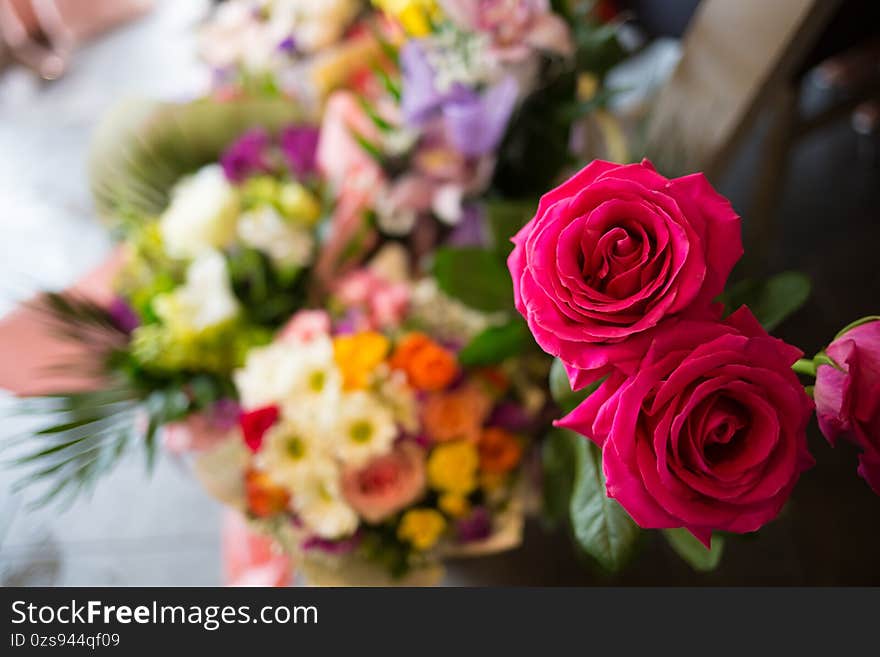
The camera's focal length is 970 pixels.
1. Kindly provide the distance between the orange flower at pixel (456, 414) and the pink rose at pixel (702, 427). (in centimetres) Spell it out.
thirty-one centimetres
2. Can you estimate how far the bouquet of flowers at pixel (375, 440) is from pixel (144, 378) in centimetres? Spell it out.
eighteen centimetres
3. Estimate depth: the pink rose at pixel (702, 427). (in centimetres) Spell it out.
forty centimetres
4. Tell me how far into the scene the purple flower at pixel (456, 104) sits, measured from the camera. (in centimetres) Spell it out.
sixty-eight centimetres
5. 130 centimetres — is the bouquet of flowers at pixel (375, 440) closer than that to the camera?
yes
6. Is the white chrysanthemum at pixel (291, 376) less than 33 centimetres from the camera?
no
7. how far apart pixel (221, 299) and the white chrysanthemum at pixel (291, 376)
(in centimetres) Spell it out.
nine centimetres
